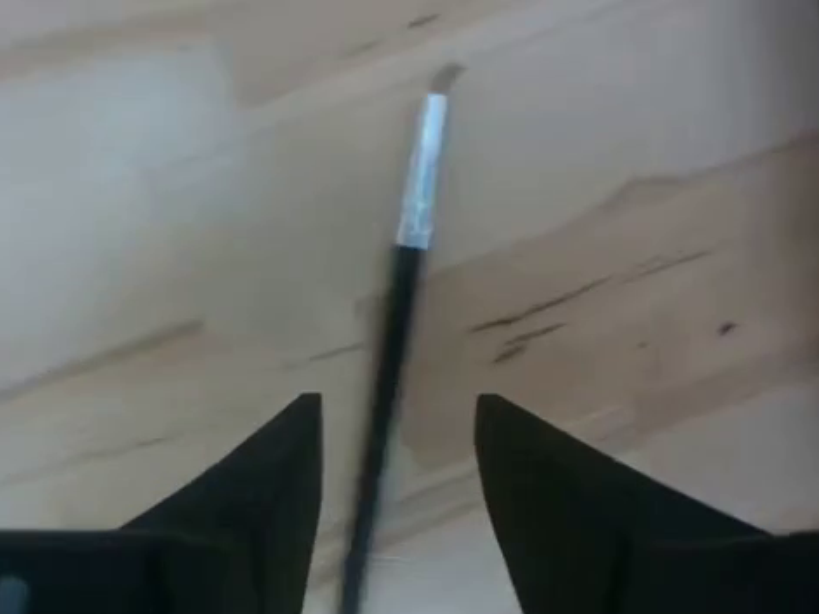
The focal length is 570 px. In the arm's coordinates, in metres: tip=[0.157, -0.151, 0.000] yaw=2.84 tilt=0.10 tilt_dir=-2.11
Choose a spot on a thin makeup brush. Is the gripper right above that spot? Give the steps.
Thin makeup brush: pixel (416, 223)
Spot straight below the gripper: (392, 383)
Gap right in the picture ≈ 0.004 m
Gap up in the picture ≈ 0.035 m
Picture right, in the arm's axes = (cos(yaw), sin(yaw)) = (cos(2.84), sin(2.84)) = (-0.955, 0.297)
Picture up, in the arm's axes = (-sin(yaw), cos(yaw)) = (-0.297, -0.955)
Move = gap right · picture right + gap up · picture up = 0.004 · (-0.955, 0.297) + 0.035 · (-0.297, -0.955) = (-0.014, -0.032) m
Goal = tip + move = (0.157, -0.151) + (-0.014, -0.032) = (0.143, -0.183) m
Distance to move = √((-0.014)² + (-0.032)²) = 0.035 m
Lined up (within 0.02 m)? 0.035 ≥ 0.02, so no
